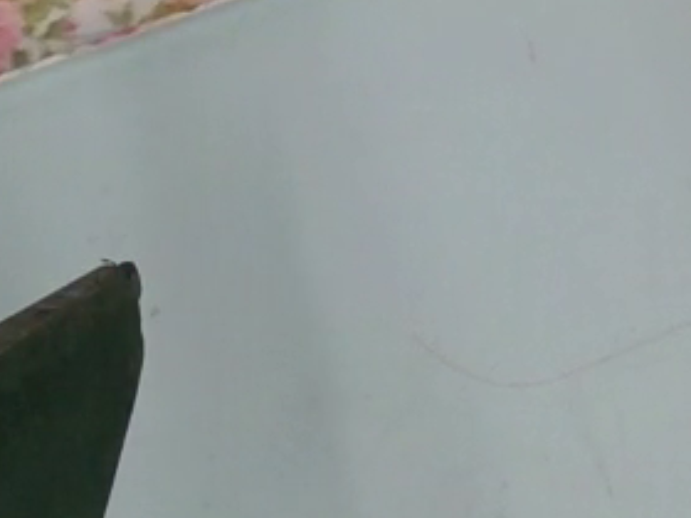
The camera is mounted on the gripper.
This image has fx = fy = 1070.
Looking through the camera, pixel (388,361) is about 37 centimeters away.
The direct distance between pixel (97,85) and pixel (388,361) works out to 15 centimeters.
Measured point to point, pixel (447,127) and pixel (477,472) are 12 centimeters apart.
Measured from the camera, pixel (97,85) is 40 centimeters away.
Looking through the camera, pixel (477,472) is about 35 centimeters away.
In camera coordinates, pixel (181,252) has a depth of 39 centimeters.
